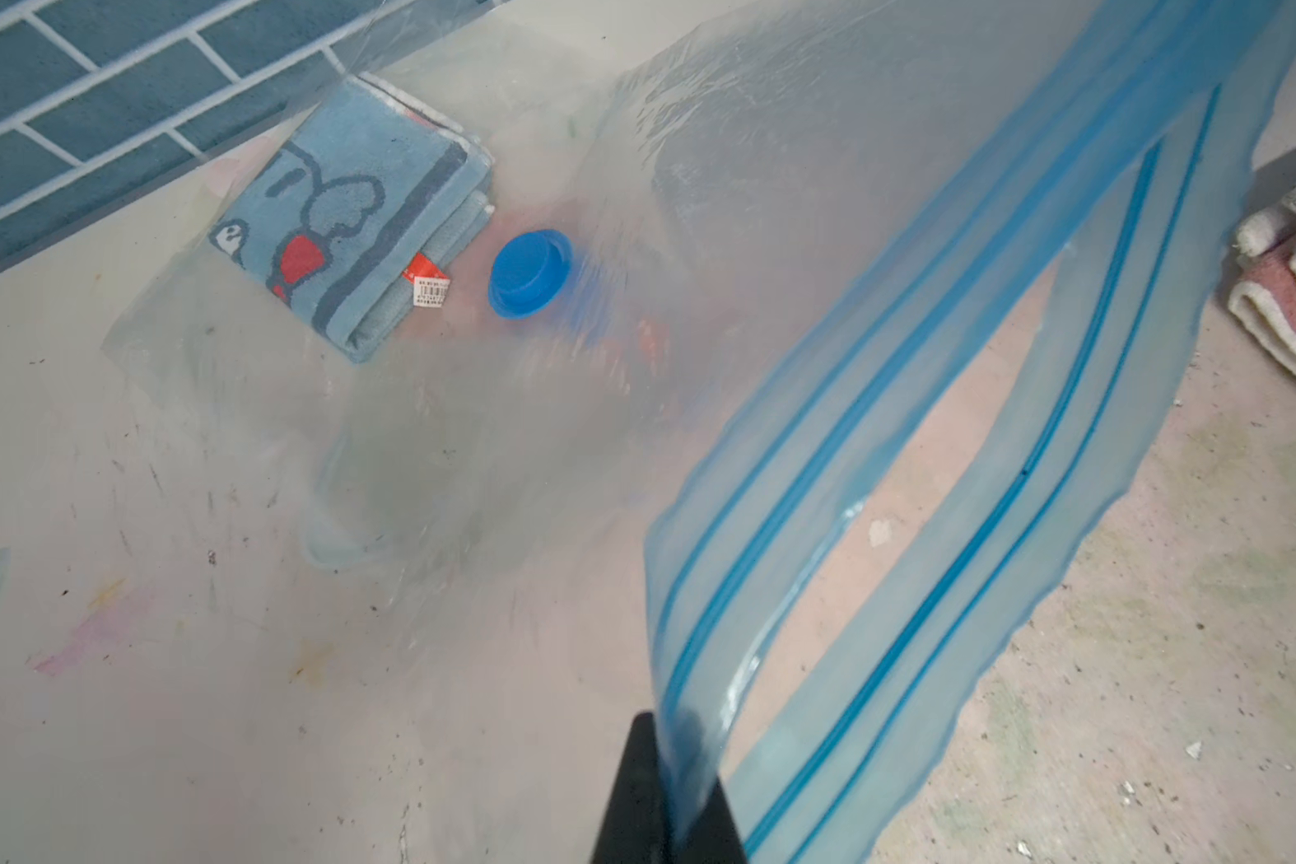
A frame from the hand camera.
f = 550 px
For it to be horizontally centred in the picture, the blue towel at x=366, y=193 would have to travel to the right.
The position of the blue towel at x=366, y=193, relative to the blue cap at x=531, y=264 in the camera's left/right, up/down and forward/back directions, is 0.115m left, 0.053m up and 0.044m forward.
